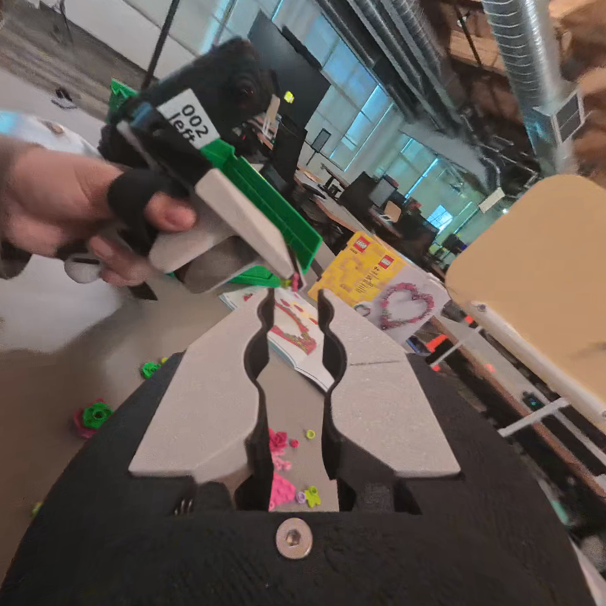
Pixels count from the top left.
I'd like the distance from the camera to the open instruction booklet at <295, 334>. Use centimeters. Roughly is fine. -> 42
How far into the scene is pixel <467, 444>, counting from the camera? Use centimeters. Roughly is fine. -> 7
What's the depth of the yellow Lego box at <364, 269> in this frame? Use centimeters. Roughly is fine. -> 53
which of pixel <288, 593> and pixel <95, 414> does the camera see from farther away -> pixel <95, 414>
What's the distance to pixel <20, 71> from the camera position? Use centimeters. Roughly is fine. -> 266
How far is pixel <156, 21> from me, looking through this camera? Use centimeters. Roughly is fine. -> 517
